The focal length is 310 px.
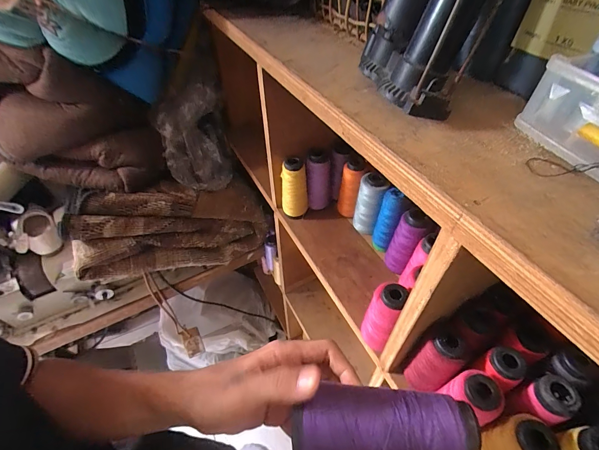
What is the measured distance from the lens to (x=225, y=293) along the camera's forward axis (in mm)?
1268

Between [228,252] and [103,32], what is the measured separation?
0.451 meters

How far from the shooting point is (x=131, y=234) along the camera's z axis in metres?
0.596

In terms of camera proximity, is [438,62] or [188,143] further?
[188,143]

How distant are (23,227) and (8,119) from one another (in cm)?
26.2

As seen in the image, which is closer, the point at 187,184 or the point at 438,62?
the point at 438,62

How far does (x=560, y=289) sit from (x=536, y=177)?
0.088 metres

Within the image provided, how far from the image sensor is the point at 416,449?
0.191m

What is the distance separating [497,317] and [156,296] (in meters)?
0.737

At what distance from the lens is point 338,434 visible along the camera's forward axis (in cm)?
19.9

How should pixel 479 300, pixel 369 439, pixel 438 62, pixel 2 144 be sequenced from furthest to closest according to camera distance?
pixel 2 144, pixel 479 300, pixel 438 62, pixel 369 439

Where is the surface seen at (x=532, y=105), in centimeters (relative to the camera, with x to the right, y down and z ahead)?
(17.1, -8.8, 22.9)

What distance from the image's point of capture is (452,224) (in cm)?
20.8

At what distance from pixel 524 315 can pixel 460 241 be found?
0.215 meters

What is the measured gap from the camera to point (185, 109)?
2.071ft

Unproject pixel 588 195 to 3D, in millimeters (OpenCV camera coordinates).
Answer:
(182, -18, 196)

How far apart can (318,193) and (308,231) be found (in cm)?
7.4

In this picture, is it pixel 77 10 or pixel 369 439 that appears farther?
pixel 77 10

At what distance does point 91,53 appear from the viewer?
0.485 metres

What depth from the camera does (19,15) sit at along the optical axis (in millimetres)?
452

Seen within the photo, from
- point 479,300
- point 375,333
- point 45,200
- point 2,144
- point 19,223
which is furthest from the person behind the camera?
point 45,200

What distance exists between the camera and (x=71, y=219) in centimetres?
54.4

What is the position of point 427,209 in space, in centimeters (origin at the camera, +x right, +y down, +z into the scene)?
(9.1, -1.1, 22.3)
